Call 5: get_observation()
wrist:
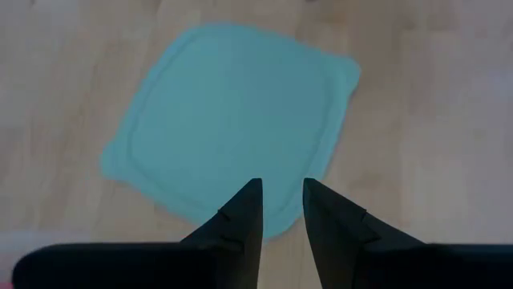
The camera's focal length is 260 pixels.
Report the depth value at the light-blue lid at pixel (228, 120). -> Around 207 mm.
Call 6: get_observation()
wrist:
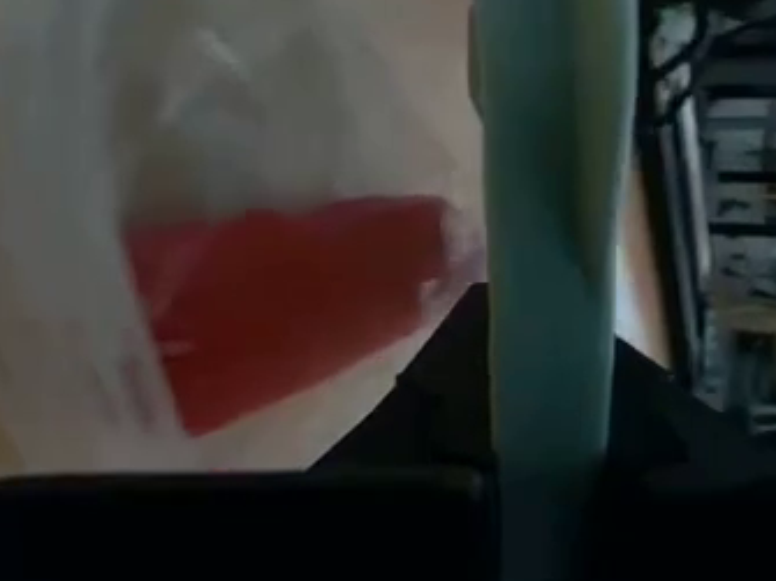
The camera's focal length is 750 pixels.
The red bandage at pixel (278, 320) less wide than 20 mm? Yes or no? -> No.
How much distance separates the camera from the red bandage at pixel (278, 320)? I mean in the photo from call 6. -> Around 186 mm.
